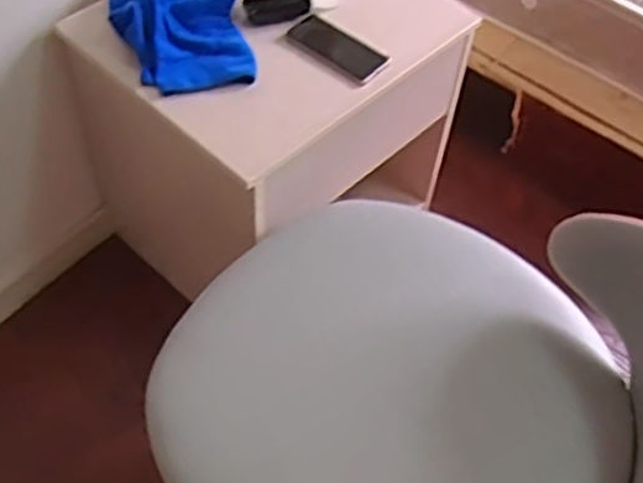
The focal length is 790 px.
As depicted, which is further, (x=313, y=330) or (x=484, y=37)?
(x=484, y=37)

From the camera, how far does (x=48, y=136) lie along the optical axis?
4.723 feet

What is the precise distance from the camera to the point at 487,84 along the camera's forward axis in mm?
1756

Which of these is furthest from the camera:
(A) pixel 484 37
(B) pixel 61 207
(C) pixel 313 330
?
(A) pixel 484 37

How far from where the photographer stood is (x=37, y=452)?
1.496 metres

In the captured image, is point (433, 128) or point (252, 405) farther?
point (433, 128)

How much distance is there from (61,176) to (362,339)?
71.8 centimetres

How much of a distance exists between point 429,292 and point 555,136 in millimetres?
792

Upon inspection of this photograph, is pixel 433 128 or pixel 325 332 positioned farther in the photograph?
pixel 433 128

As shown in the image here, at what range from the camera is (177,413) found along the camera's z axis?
1.018 metres

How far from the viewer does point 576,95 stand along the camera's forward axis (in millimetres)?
1712

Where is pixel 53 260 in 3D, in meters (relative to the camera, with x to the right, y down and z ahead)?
(-0.507, 0.037, 1.516)

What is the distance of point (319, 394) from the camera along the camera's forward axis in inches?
41.10

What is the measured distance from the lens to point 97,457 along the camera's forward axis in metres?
1.518

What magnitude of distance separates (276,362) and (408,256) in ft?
0.825

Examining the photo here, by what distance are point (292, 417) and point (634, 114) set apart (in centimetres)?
108.4

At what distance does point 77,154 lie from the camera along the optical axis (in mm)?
1493

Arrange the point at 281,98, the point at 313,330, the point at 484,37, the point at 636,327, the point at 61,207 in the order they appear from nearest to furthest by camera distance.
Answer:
the point at 636,327 < the point at 313,330 < the point at 281,98 < the point at 61,207 < the point at 484,37

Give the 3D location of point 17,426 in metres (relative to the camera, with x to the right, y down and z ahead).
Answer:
(-0.571, 0.348, 1.495)

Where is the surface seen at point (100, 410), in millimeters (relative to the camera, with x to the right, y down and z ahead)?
(-426, 326, 1532)

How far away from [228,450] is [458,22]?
2.713 ft

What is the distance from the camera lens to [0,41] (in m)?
1.569

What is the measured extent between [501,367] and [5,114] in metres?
0.928
